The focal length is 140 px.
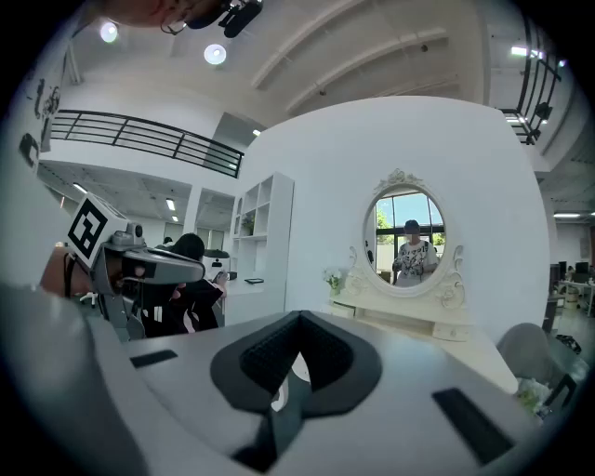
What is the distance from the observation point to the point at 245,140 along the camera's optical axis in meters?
3.879

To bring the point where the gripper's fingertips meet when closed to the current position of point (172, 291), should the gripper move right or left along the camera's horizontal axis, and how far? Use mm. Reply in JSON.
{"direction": "left", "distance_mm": 182}

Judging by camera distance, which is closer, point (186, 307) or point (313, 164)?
point (186, 307)

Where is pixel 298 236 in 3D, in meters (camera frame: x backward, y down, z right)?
(-1.303, -0.045, -0.002)

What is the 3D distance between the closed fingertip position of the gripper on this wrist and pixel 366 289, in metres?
0.807

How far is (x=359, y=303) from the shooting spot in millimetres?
691

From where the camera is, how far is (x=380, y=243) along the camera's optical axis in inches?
30.60

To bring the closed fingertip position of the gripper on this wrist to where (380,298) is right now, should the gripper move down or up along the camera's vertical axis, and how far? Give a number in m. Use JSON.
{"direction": "down", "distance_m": 0.270}

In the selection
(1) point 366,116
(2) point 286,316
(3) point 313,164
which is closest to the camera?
(2) point 286,316

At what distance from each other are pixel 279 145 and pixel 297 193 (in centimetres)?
108.9

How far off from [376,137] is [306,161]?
0.727 meters

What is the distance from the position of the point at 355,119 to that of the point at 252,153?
2.375 meters

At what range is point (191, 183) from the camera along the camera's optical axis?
233.8 cm

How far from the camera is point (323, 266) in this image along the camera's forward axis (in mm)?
1066

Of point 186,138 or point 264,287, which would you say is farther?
point 186,138

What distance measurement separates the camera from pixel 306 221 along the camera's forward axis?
1.255 m

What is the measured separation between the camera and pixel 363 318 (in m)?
0.681

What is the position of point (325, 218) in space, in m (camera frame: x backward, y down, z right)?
(-1.106, -0.188, 0.215)

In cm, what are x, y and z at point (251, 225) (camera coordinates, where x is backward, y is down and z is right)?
(-168.7, -19.9, -59.1)

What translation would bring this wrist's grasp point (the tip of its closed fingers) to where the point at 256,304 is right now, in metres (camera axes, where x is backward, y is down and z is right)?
(-1.009, 0.486, -0.360)

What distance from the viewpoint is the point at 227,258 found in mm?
2080

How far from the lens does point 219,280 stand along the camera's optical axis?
1.126 m

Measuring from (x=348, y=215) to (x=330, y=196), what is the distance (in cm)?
23.8

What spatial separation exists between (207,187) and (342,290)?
3168mm

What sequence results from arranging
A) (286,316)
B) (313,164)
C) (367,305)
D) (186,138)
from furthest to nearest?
(186,138) → (313,164) → (367,305) → (286,316)

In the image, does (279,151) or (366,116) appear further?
(279,151)

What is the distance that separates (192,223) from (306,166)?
245.4 cm
